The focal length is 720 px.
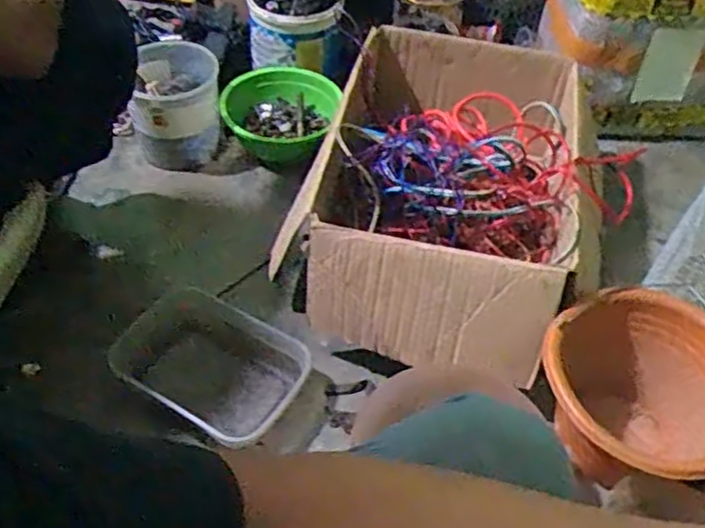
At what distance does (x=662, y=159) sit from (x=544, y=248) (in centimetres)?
41.6

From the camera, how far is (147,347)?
3.501 ft

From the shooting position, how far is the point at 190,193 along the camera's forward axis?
1.297 meters

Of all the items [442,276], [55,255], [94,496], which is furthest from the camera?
[55,255]

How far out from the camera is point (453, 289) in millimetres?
919

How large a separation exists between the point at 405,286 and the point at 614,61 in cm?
62.6

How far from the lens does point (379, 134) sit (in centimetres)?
109.5

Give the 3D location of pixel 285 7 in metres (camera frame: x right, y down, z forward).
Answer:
(-0.124, -0.476, 1.327)

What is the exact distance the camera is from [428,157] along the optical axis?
107.5 centimetres

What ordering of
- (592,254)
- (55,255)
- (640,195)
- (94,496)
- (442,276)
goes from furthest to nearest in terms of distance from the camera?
(640,195)
(55,255)
(592,254)
(442,276)
(94,496)

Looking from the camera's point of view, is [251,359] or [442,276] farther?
[251,359]

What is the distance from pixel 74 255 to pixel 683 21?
1067mm

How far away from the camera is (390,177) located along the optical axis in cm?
106.4

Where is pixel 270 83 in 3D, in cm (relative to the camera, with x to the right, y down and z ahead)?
(-15.9, -35.3, 139.8)

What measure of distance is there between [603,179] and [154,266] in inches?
28.87

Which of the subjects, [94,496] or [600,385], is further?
[600,385]

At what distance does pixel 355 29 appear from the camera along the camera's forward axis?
1322mm

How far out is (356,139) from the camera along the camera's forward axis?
1.062 meters

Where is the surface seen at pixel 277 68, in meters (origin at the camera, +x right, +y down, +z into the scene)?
(-0.144, -0.379, 1.386)

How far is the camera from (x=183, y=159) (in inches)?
51.15

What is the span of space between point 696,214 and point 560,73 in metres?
0.320

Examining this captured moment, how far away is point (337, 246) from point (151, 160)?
532mm

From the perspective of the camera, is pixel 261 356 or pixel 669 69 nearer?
pixel 261 356
